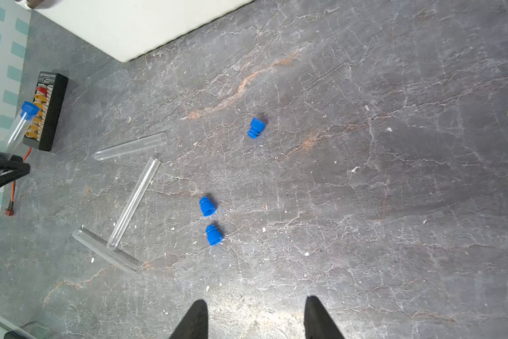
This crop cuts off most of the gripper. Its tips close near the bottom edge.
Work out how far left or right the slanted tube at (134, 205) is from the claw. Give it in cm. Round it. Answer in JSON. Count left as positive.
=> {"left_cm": 18}
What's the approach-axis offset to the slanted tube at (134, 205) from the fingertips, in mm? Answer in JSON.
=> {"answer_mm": 229}
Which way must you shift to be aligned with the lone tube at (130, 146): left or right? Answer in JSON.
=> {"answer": "left"}
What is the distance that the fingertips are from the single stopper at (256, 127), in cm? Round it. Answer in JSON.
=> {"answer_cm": 20}
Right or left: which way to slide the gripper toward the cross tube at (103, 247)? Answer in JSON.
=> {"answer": "left"}
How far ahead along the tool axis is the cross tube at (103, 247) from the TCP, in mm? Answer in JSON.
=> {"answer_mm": 208}
